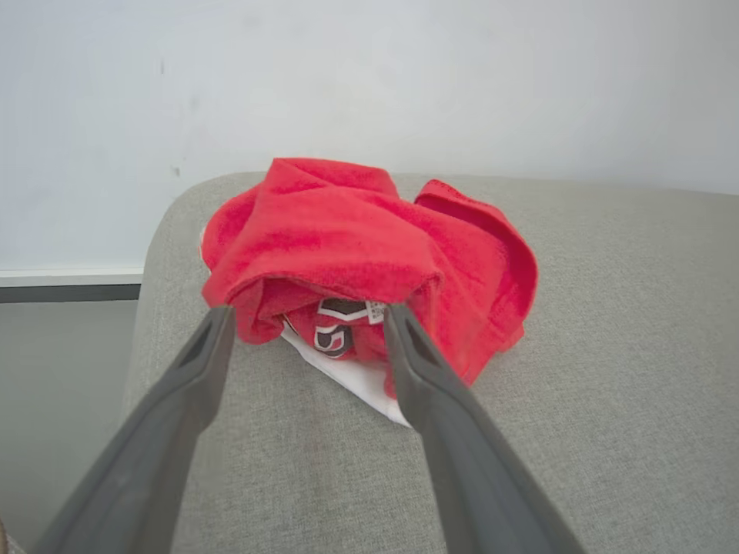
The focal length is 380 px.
(1) Depth of the point at [287, 473] from the viewer?
A) 7.5 centimeters B) 11.1 centimeters C) 16.4 centimeters
Solution: C
(2) What distance is the point at [367, 138] from the camera at?
A) 188.6 centimeters B) 363.5 centimeters C) 50.8 centimeters D) 97.9 centimeters
Solution: C
(3) Depth estimate for the point at [240, 412], please.
A) 67.5 centimeters B) 18.3 centimeters C) 35.2 centimeters D) 129.5 centimeters
Solution: B
(4) Estimate the distance from the camera to the point at [600, 167].
A) 61.0 centimeters B) 38.9 centimeters
Solution: A
(5) Estimate depth: the point at [632, 94].
A) 176.6 centimeters B) 97.4 centimeters C) 53.7 centimeters
Solution: C
(6) Given 13 centimeters, is the point at [691, 424] nearer the camera than that?
A) Yes B) No
Solution: B
(7) I'd like to know the distance between the point at [600, 167] and the point at [367, 138].
A) 20.0 centimeters B) 36.4 centimeters
Solution: B
(8) What is the distance between the camera and the point at [586, 222]?
A) 36.2 centimeters B) 3.6 centimeters C) 7.8 centimeters D) 16.8 centimeters
Solution: A
